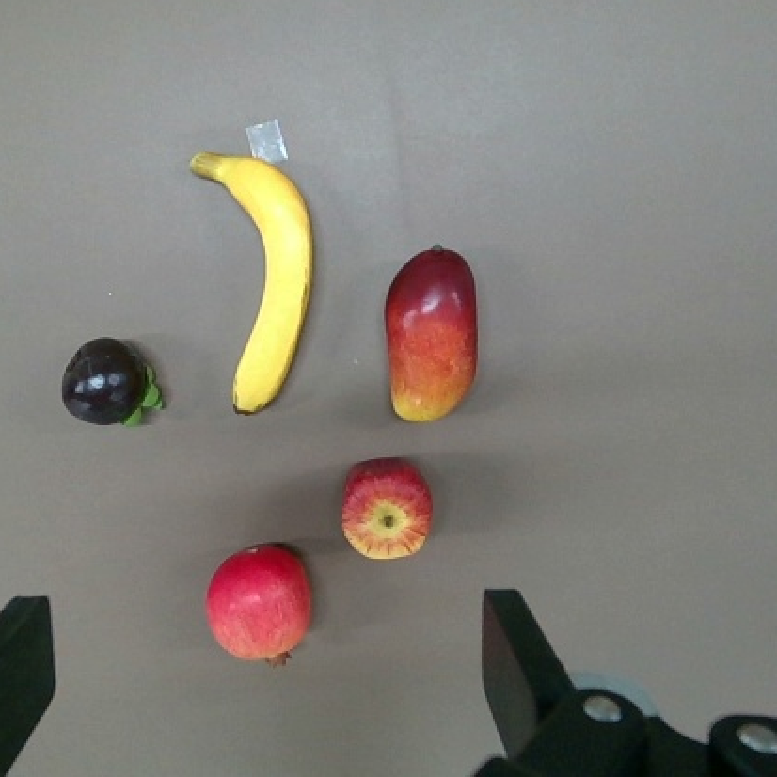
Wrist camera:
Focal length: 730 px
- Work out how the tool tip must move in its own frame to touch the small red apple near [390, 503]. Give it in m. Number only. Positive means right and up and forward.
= (0.059, -0.081, 0.324)
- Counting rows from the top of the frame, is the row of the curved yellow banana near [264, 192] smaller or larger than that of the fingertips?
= Smaller.
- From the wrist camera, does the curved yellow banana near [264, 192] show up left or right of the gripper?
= left
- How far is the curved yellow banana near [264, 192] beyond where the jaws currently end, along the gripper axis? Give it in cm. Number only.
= 35.1
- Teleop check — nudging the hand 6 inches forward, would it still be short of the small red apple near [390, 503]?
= Yes.
